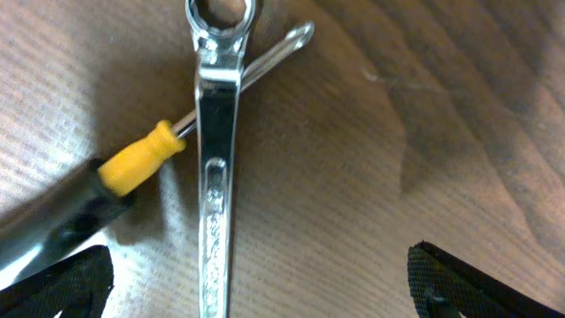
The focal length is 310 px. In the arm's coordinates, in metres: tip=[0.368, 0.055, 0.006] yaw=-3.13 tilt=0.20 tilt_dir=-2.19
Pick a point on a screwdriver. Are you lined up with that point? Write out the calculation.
Screwdriver: pixel (51, 227)
Where the gripper would land: (253, 222)
Offset right in the picture ≈ -0.064 m
Offset up in the picture ≈ 0.008 m
Picture right, in the arm's axes = (cos(yaw), sin(yaw)) = (cos(-3.13), sin(-3.13)) = (-1.000, -0.012)
Picture up, in the arm's axes = (-sin(yaw), cos(yaw)) = (0.012, -1.000)
Move = offset right × picture right + offset up × picture up = -0.064 × (-1.000, -0.012) + 0.008 × (0.012, -1.000) = (0.064, -0.007) m
New position = tip + move = (0.368, 0.055) + (0.064, -0.007) = (0.432, 0.048) m
Distance to move = √(0.064² + (-0.007)²) = 0.064 m
Lined up (within 0.02 m)? 0.064 ≥ 0.02, so no
